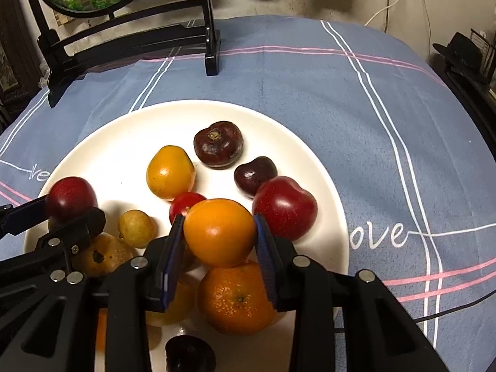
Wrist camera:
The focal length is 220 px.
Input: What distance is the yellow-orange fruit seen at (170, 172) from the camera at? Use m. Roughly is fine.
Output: approx. 0.16 m
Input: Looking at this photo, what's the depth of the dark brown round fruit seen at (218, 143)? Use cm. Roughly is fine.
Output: approx. 18 cm
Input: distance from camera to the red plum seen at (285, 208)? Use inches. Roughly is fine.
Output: approx. 5 in
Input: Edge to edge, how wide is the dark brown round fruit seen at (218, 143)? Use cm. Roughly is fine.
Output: approx. 4 cm
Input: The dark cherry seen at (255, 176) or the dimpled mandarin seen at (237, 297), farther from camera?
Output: the dark cherry
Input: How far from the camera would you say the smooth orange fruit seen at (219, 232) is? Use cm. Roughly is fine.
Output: approx. 10 cm
